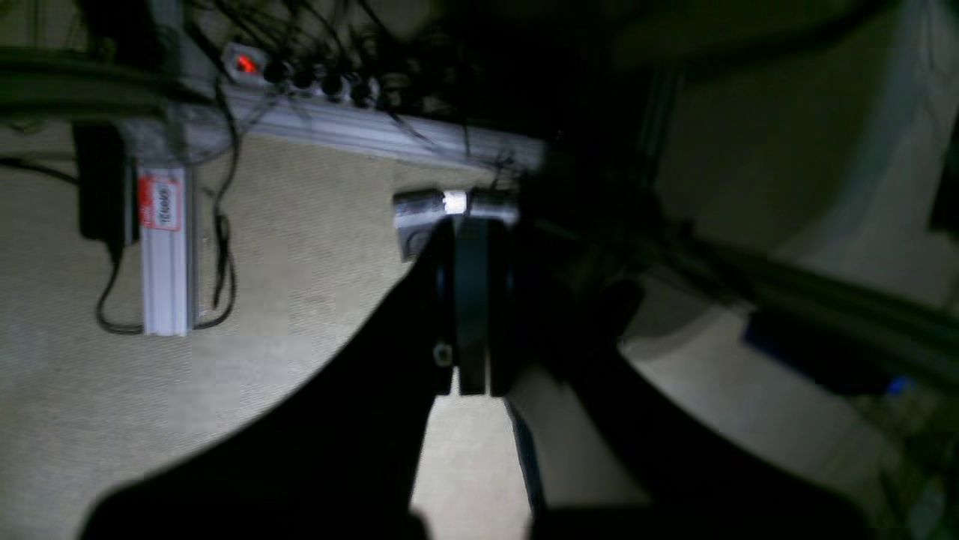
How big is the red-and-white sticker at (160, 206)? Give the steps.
True span ~ 7.7 cm
Edges: (160, 179), (160, 229)
Apparent span = 229 - 179 = 50 px
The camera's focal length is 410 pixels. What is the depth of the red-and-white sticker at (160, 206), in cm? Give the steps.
Distance = focal length * true span / apparent span = 410 * 7.7 / 50 = 63.1 cm
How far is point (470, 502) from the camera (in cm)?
106.5
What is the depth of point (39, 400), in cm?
76.1
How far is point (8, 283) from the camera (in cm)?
69.5
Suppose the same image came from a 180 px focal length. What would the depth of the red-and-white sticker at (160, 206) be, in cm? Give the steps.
Distance = focal length * true span / apparent span = 180 * 7.7 / 50 = 27.7 cm
